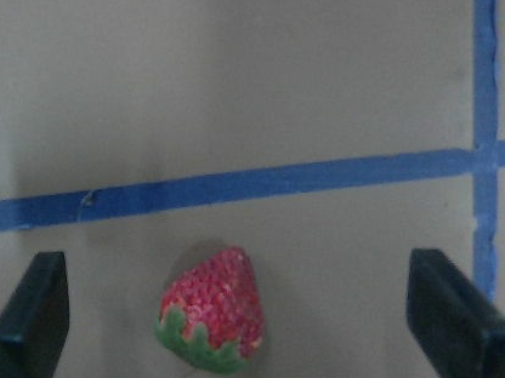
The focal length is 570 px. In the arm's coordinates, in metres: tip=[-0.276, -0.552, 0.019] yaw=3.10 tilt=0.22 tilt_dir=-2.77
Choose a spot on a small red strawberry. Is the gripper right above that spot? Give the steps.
Small red strawberry: at (211, 308)
Spot straight below the gripper: (221, 246)
Error right in the image ≈ -0.006 m
Error up in the image ≈ -0.012 m
Image right, in the arm's axes = (cos(yaw), sin(yaw)) = (cos(3.10), sin(3.10)) = (-0.999, 0.042)
Image up, in the arm's axes = (-sin(yaw), cos(yaw)) = (-0.042, -0.999)
Move = error right · image right + error up · image up = -0.006 · (-0.999, 0.042) + (-0.012) · (-0.042, -0.999) = (0.006, 0.012) m
New position = tip + move = (-0.276, -0.552) + (0.006, 0.012) = (-0.270, -0.540) m
Distance to move = √(0.006² + 0.012²) = 0.013 m
Lined up (within 0.02 m)? 0.013 < 0.02, so yes
